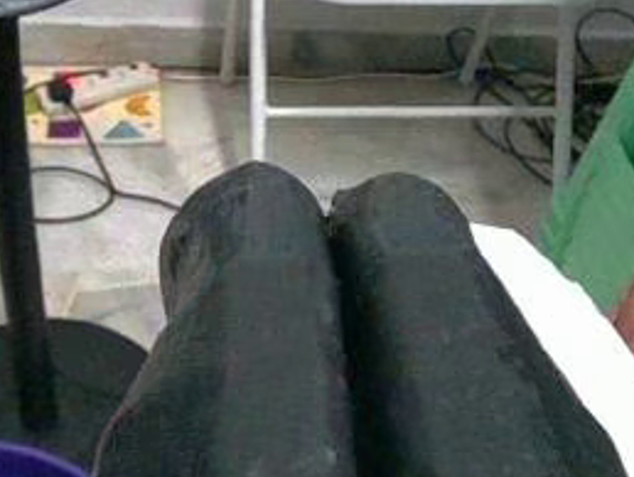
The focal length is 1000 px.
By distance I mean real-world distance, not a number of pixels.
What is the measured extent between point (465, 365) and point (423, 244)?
0.052 ft

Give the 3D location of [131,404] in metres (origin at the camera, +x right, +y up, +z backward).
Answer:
(-0.013, -0.011, -0.067)

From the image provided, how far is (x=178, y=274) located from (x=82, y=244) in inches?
45.58

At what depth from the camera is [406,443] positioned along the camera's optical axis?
2.48 inches

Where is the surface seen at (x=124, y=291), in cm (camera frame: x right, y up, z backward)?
(-22.8, -6.2, -116.2)

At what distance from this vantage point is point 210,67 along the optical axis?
1519 mm

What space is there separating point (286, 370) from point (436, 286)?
15 millimetres

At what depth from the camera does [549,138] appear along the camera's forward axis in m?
1.448

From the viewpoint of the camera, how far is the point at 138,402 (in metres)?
0.066

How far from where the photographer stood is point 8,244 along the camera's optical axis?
2.726ft

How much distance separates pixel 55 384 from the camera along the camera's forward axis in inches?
38.36

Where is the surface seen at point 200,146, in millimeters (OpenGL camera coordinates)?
(-165, 128, -1377)

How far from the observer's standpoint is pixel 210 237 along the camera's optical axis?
0.267 feet

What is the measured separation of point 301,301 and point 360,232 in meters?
0.015

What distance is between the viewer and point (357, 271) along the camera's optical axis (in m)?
0.081

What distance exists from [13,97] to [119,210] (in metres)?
0.514

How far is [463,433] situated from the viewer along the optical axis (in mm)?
62

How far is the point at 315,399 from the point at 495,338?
0.046 ft
